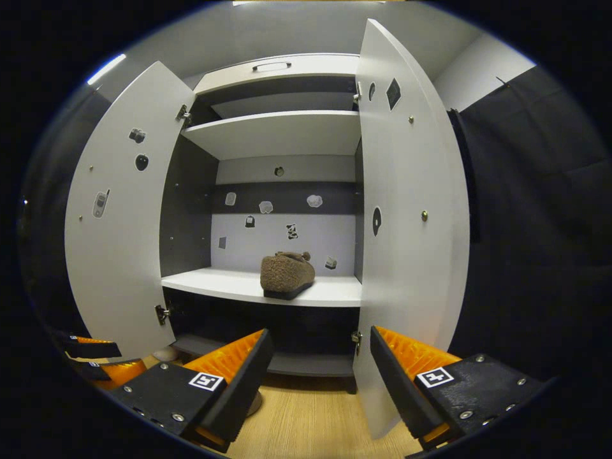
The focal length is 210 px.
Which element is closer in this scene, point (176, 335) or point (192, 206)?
point (176, 335)

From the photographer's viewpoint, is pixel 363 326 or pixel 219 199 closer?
pixel 363 326

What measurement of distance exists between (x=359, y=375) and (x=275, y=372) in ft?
0.637

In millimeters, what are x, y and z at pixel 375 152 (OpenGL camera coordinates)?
(100, 129, -262)

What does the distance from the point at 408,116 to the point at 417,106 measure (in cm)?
2.0

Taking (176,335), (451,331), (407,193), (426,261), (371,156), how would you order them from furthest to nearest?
1. (176,335)
2. (371,156)
3. (407,193)
4. (426,261)
5. (451,331)

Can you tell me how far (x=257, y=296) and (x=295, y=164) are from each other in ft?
1.643

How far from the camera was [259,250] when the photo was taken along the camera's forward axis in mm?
662

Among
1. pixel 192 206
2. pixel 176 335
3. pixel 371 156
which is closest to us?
pixel 371 156

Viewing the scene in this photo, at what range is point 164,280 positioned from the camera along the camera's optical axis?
0.400m

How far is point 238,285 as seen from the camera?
442mm

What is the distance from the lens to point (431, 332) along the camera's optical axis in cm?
10.3

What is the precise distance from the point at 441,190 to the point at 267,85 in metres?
0.598

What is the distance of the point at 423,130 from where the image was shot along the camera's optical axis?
0.121 metres

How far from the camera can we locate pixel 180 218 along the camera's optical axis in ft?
1.626

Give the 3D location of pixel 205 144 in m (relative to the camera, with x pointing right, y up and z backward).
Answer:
(-0.316, 0.301, -0.524)

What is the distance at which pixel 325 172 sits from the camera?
0.651 m

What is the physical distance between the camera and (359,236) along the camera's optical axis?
0.571 metres

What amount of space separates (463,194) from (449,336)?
4.21 inches

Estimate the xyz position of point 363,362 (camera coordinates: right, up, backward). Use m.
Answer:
(0.092, -0.253, -0.261)

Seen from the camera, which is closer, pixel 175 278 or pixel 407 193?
pixel 407 193

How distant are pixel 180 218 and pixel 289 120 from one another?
1.363 feet

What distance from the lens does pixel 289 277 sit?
13.52 inches
